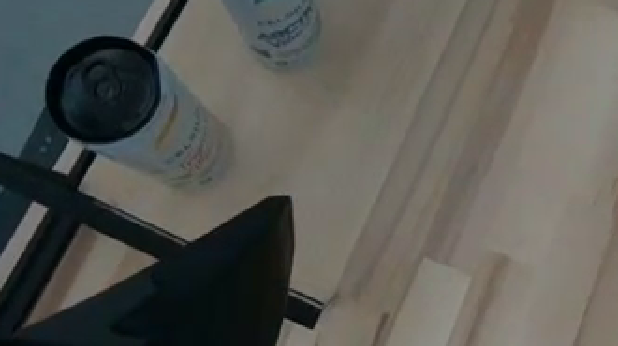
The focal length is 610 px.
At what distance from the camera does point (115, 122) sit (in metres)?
0.31

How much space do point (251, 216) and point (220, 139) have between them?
0.33 metres

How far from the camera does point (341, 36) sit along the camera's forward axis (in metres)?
0.47

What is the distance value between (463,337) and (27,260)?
331 mm

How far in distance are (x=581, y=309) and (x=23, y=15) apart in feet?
4.51

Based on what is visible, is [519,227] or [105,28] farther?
[105,28]

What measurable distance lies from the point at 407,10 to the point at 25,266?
1.130 ft

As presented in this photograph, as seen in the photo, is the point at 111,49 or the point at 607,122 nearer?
the point at 111,49

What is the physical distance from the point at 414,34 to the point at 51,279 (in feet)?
1.08

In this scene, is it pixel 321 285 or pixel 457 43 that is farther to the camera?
pixel 457 43

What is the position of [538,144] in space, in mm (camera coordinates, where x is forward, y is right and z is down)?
(483, 192, -23)

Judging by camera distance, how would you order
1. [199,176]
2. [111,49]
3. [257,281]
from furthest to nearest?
[199,176] > [111,49] > [257,281]

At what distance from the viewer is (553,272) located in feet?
1.52

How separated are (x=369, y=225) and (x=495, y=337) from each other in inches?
5.14

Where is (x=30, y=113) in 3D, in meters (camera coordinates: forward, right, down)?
(1.401, -0.576, -0.131)

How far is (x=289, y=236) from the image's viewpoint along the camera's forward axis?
0.10m

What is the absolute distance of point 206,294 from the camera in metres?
0.07

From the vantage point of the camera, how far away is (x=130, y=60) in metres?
0.31

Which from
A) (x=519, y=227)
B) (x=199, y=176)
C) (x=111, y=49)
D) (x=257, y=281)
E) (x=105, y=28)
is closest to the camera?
(x=257, y=281)

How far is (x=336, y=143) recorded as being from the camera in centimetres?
45.4

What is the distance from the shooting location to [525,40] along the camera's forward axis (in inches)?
19.66

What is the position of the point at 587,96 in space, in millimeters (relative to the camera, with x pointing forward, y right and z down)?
(486, 239, -65)

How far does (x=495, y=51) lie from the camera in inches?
19.69
